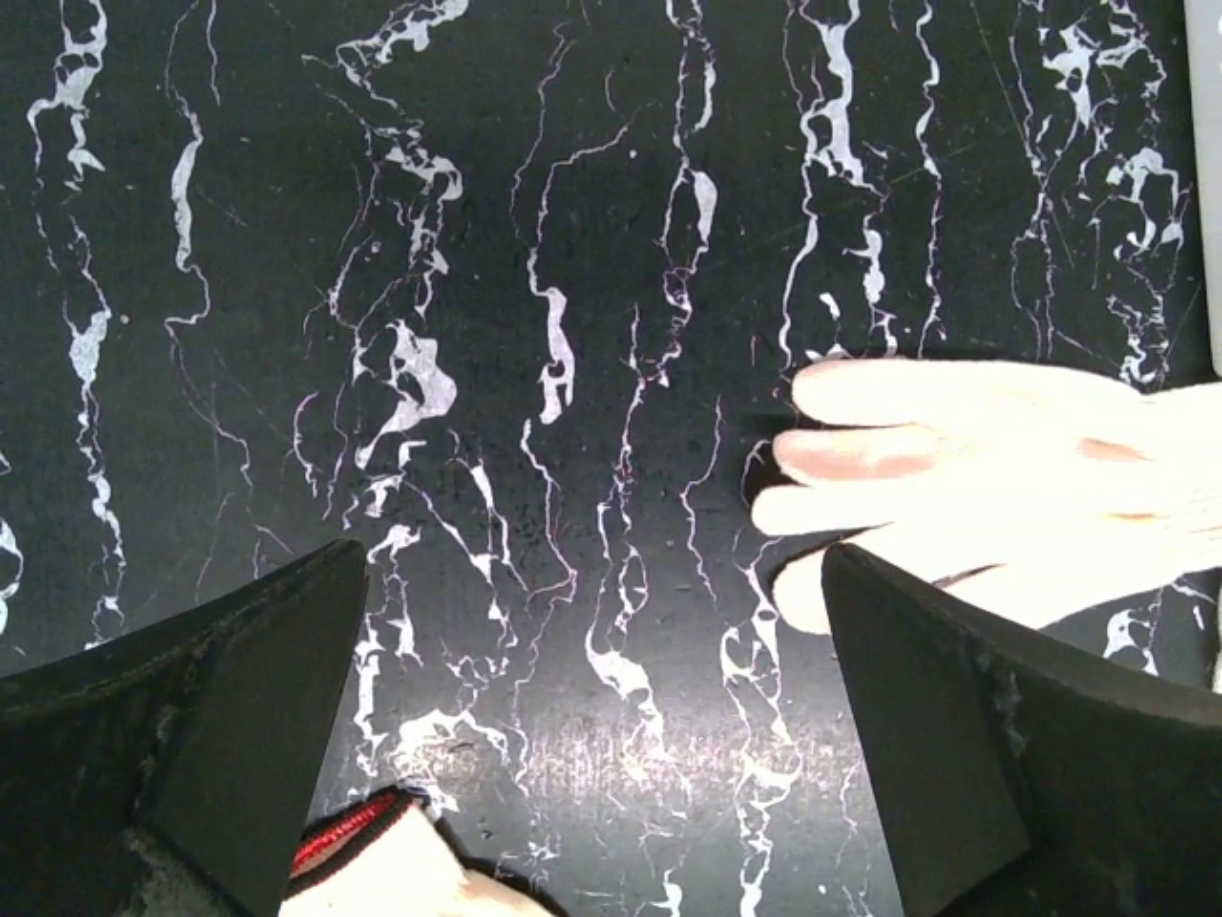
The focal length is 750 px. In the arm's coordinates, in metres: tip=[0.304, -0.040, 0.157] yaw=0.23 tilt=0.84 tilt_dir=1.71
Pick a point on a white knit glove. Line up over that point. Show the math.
White knit glove: at (1041, 491)
Where the gripper would land: (560, 499)
Error right in the image ≈ 0.186 m
Error up in the image ≈ 0.004 m
Image right, in the arm's axes = (cos(yaw), sin(yaw)) = (cos(0.23), sin(0.23)) = (0.974, 0.228)
Image up, in the arm's axes = (-sin(yaw), cos(yaw)) = (-0.228, 0.974)
Move = error right · image right + error up · image up = 0.186 · (0.974, 0.228) + 0.004 · (-0.228, 0.974) = (0.180, 0.046) m
Target = tip + move = (0.304, -0.040) + (0.180, 0.046) = (0.484, 0.006) m
Length of the move = √(0.180² + 0.046²) = 0.186 m
Already lined up (within 0.02 m)? 0.186 ≥ 0.02, so no
